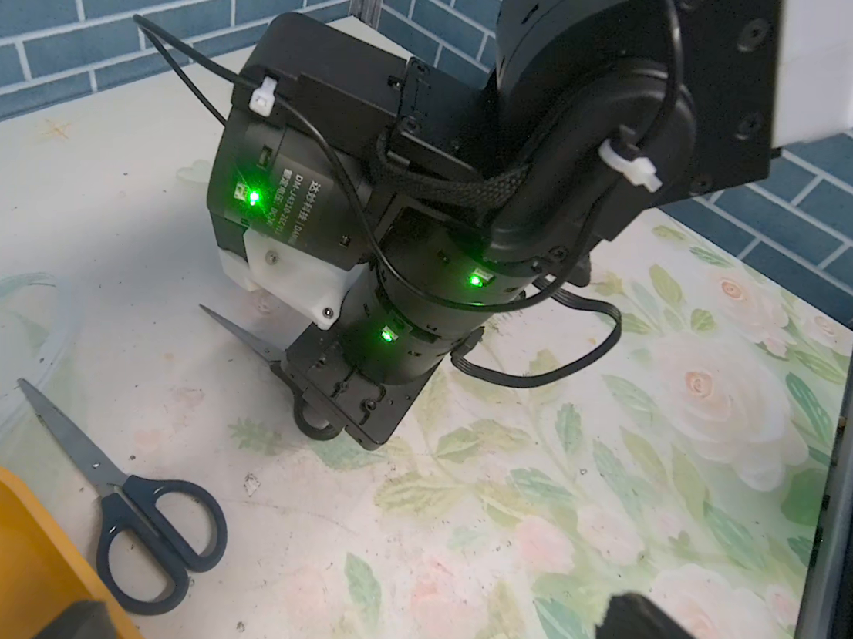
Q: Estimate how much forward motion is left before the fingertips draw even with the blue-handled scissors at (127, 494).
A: 15.5 cm forward.
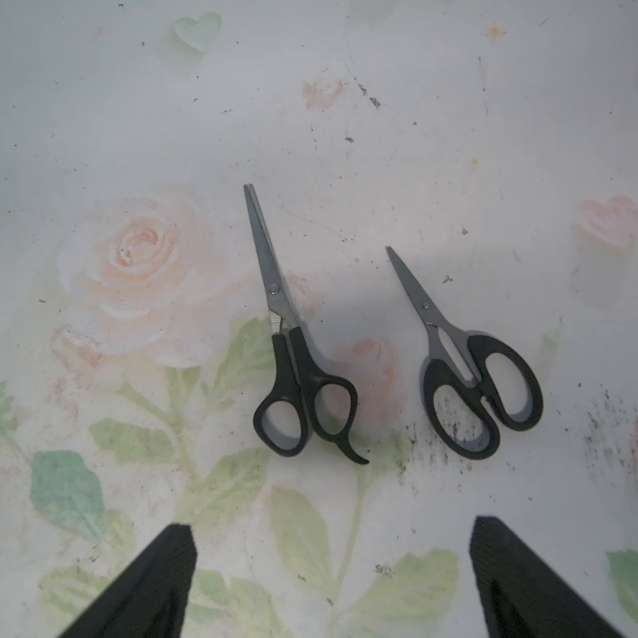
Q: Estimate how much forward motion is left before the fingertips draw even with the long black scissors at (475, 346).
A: 10.8 cm forward.
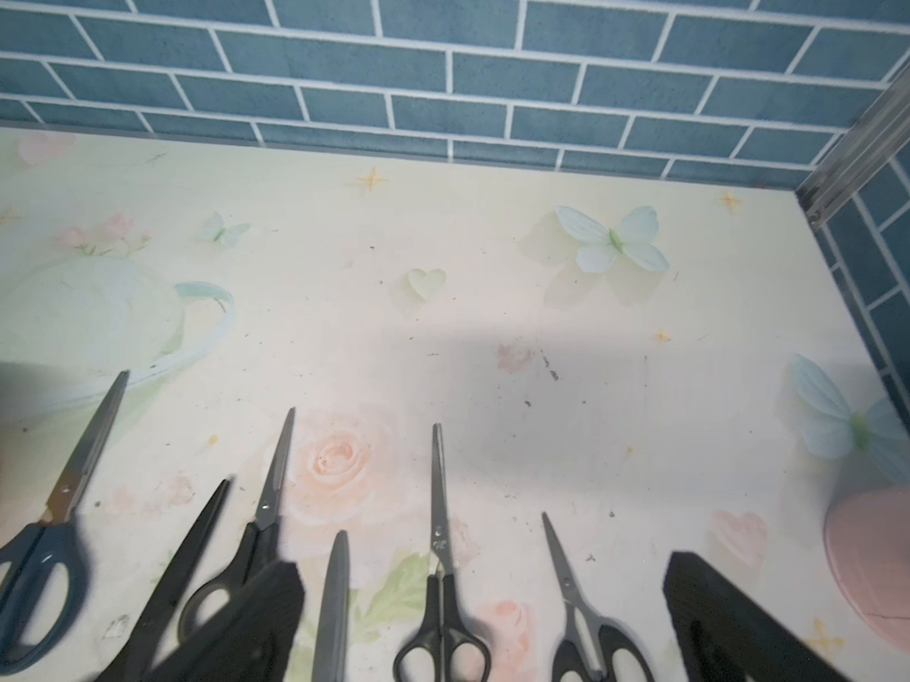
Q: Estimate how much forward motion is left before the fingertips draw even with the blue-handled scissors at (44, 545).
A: 9.3 cm forward.
